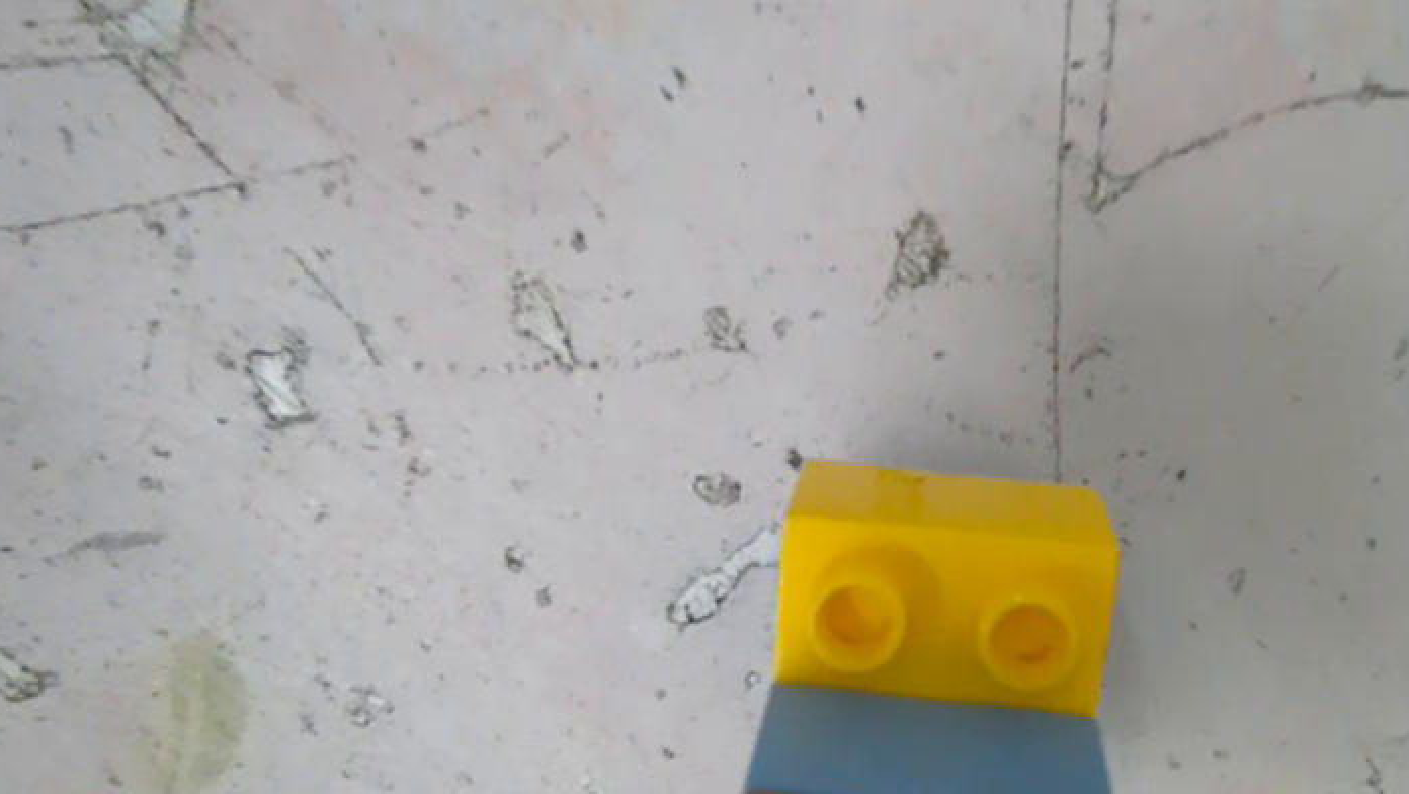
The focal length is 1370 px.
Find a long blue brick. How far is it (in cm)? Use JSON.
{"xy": [863, 748], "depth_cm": 12.2}
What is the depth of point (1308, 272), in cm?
17.4
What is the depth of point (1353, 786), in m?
0.20
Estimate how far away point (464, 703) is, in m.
0.20
